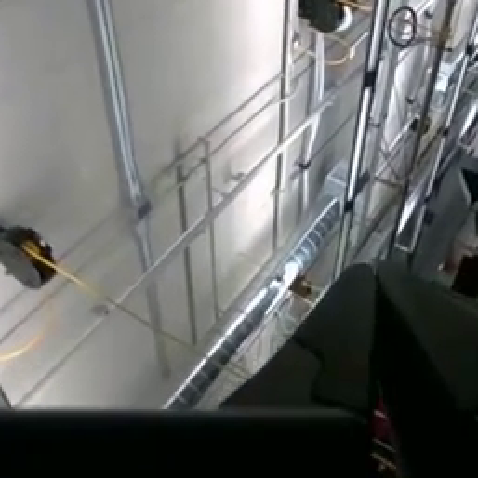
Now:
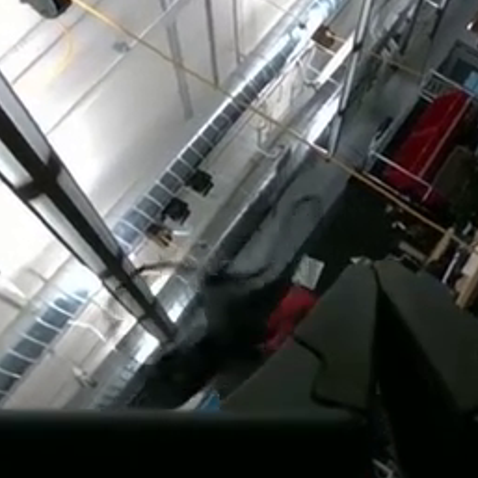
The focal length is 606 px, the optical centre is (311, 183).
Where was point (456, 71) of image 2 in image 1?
hidden
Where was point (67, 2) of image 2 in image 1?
[52, 272]
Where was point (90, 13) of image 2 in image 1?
[71, 281]
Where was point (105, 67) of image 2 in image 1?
[82, 333]
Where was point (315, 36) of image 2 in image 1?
[292, 286]
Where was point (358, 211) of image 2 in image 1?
hidden
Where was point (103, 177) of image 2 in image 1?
hidden
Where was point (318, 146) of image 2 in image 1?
hidden
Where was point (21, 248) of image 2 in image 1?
out of view
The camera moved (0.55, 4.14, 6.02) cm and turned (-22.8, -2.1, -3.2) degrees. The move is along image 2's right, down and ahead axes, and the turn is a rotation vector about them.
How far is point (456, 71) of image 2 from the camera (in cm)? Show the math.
In image 1: hidden, so can't triangulate
Depth by eye ~ 515.2 cm
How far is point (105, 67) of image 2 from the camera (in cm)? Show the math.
In image 1: (82, 333)
Lens distortion: small
Corrected for the turn = (82, 333) rotated by (22.8, 2.1, 3.2) degrees = (109, 76)
Shift in y = 76 - 67 = 9 px, too small to triangulate
Depth by eye ~ 359.7 cm
